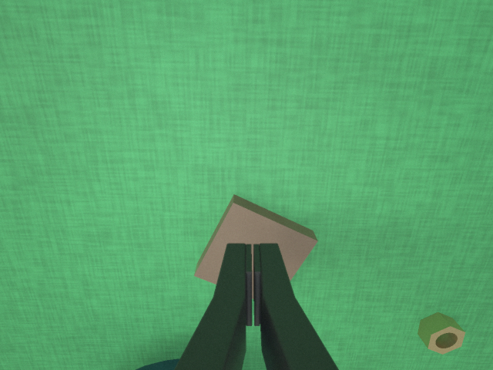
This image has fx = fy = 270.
Moving straight along its axis, the tool tip reaches the level of the tile at pixel x=255, y=230 after 1 inch.
Of the two candidates, pixel x=384, y=97 and the nut at pixel x=437, y=327, the one nearest the TCP is pixel x=384, y=97.
To line up with pixel x=361, y=128, the gripper must shift right.
